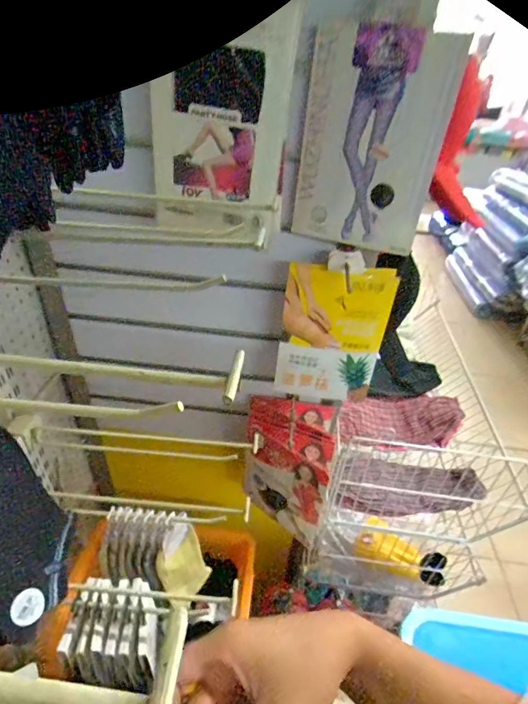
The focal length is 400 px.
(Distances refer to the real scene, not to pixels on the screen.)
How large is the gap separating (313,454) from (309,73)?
58.4 centimetres

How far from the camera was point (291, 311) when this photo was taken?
0.639 m

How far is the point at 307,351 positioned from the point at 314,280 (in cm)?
12.6

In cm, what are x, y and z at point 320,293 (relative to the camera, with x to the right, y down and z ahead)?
(8.5, -8.8, 60.9)

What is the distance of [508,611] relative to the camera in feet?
5.349

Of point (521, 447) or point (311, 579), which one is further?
point (521, 447)

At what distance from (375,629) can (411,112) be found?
0.520 meters

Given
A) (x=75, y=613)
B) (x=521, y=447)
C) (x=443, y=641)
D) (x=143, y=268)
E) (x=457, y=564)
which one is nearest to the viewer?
(x=75, y=613)

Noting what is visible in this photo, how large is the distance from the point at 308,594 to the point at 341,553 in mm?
188

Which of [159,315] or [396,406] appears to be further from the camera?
[396,406]

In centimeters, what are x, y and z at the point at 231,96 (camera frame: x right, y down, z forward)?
(-3.7, -28.6, 45.3)

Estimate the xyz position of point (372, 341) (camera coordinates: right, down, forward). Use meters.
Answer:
(0.174, -0.016, 0.649)

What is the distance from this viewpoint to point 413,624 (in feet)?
2.474

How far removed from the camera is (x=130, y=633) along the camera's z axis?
460 millimetres

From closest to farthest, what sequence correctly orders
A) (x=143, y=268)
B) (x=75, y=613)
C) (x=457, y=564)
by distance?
(x=75, y=613), (x=143, y=268), (x=457, y=564)

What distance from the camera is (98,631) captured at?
0.460 metres

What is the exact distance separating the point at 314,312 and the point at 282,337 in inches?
2.84

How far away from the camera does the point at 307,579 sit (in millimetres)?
1150

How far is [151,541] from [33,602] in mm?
240

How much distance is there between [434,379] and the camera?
128.5 centimetres

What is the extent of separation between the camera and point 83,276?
0.713 metres

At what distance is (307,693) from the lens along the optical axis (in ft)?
0.848

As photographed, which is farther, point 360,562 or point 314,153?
point 360,562
